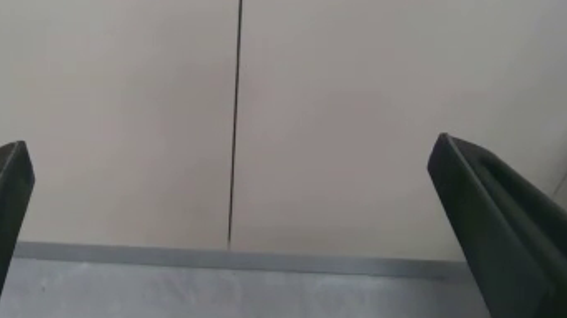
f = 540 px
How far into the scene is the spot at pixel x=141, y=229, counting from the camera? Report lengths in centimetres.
I'd say 73.1 cm.

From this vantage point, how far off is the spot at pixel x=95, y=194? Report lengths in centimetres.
Its depth is about 67.9 cm.

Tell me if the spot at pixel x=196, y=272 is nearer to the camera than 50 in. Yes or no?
yes

